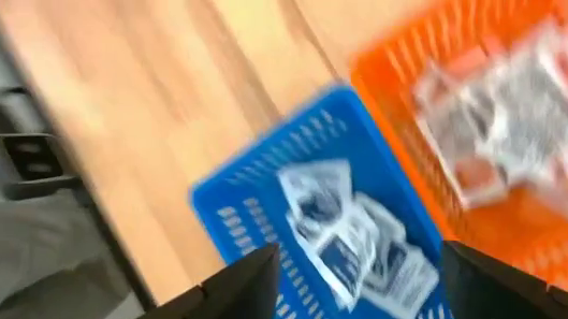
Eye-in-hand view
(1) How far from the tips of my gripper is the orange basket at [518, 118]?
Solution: 12.2 centimeters
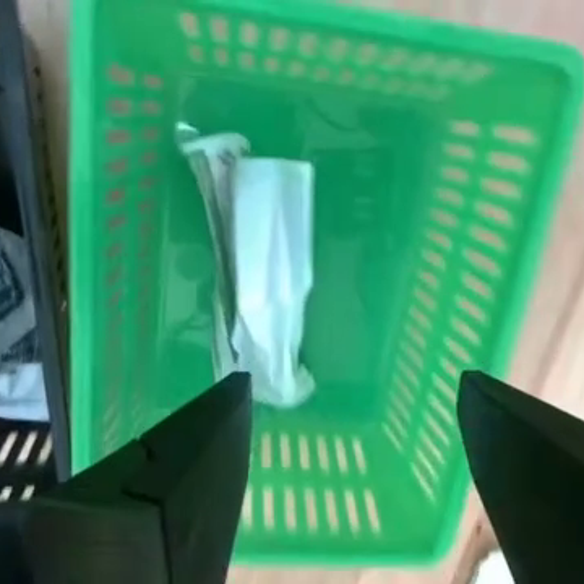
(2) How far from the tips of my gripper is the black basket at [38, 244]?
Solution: 7.7 centimeters
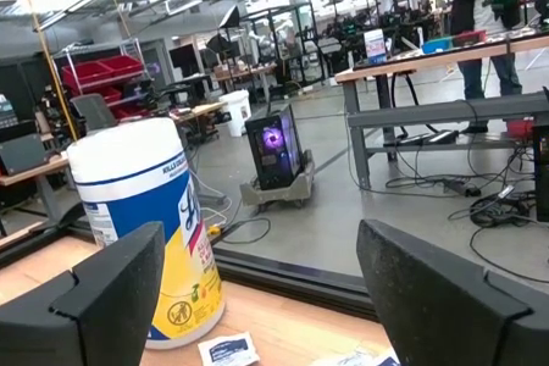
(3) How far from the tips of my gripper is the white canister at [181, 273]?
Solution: 28.4 centimeters
